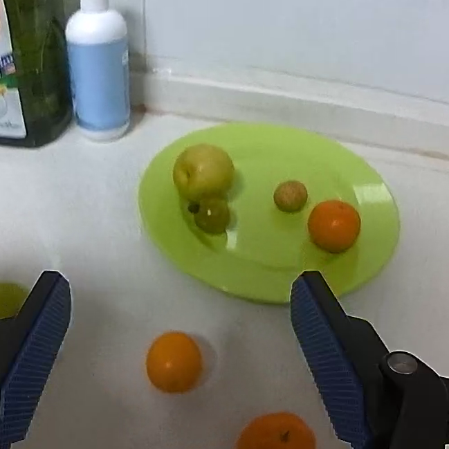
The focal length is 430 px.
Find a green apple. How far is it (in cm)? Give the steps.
Location: (203, 171)
Edge pixels: (172, 177), (233, 165)
Apparent span = sqrt((233 - 172)^2 + (177 - 165)^2) = 62 px
Physical span ≈ 5.0 cm
Distance = focal length * physical span / apparent span = 430 * 5.0 / 62 = 34.7 cm
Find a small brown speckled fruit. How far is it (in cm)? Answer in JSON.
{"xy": [291, 194], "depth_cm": 34.4}
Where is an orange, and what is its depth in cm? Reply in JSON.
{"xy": [276, 447], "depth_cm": 17.1}
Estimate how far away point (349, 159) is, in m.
0.39
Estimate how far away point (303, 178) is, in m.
0.39
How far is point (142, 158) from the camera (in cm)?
42.3
